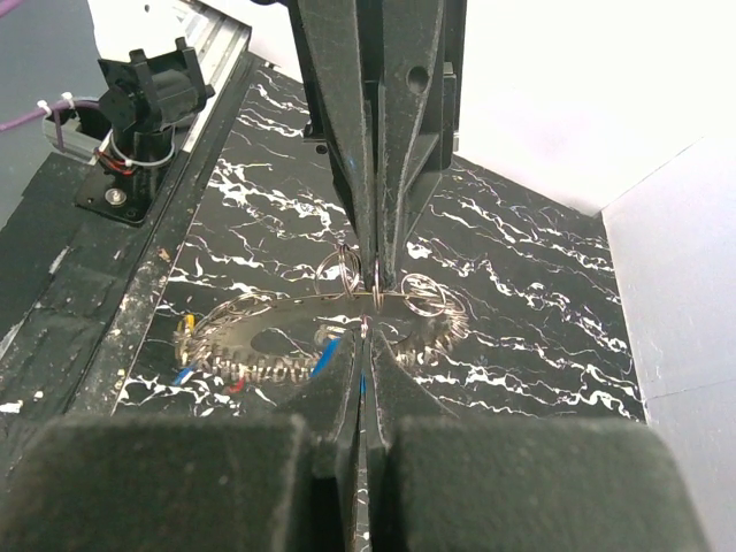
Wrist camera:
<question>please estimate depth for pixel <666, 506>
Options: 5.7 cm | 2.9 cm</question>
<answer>2.9 cm</answer>
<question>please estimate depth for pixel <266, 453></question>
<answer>3.2 cm</answer>
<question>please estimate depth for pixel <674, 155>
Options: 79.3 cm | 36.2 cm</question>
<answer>79.3 cm</answer>
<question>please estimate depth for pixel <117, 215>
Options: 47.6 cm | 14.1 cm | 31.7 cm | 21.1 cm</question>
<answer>47.6 cm</answer>
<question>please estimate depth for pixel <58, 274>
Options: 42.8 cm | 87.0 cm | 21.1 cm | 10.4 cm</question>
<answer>42.8 cm</answer>
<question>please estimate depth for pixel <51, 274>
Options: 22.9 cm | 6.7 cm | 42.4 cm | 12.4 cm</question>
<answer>42.4 cm</answer>
